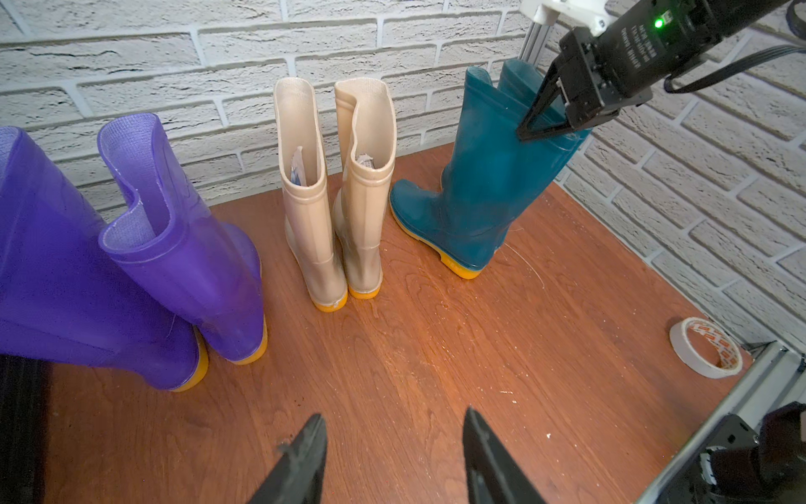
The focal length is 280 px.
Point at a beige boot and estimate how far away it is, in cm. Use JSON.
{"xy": [309, 228], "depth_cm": 27.6}
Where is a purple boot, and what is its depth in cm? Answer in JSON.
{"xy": [189, 258], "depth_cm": 21.1}
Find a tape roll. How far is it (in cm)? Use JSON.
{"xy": [728, 368], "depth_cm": 46.4}
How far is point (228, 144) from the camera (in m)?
0.535
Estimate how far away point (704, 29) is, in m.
0.205
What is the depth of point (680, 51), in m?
0.217
